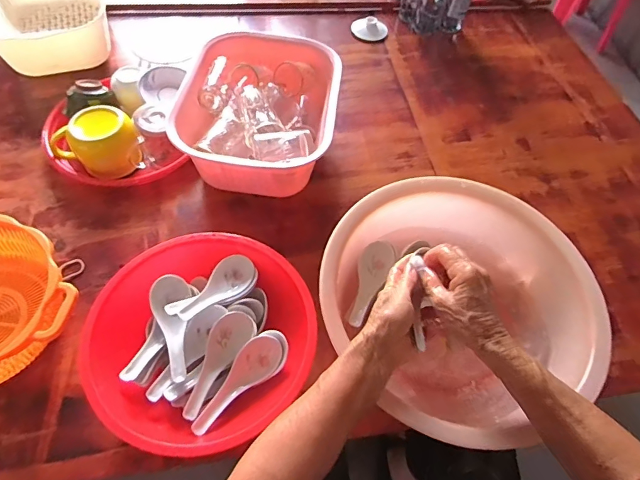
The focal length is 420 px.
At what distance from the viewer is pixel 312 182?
2.278 ft

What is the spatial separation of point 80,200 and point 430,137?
0.596 metres

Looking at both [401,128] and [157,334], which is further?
[401,128]

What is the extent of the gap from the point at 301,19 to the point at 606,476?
0.948 m

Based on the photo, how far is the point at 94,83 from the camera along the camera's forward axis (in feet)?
2.227

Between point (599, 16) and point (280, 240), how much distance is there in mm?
1928

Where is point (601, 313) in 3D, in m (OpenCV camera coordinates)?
(0.324, 0.085, 0.479)

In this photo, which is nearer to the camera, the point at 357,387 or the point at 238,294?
the point at 357,387

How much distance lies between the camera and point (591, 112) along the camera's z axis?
0.828 m

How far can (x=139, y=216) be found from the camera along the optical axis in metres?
0.626

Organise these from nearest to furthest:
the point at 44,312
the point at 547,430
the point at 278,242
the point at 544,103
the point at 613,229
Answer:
1. the point at 547,430
2. the point at 44,312
3. the point at 278,242
4. the point at 613,229
5. the point at 544,103

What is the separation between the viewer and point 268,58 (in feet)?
2.291

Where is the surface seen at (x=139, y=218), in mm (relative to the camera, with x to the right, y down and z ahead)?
(-271, -32, 623)

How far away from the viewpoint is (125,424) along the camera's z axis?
0.420m

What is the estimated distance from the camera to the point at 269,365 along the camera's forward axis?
49.5cm

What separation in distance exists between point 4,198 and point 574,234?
896 millimetres

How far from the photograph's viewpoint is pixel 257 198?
26.15 inches

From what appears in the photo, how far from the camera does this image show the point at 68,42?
76.7 cm

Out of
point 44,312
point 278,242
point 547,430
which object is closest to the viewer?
point 547,430

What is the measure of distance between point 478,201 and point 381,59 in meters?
0.463

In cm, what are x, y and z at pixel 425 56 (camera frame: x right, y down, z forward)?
(23.0, -39.8, 90.2)

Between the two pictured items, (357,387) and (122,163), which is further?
(122,163)

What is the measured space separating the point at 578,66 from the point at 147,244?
955mm
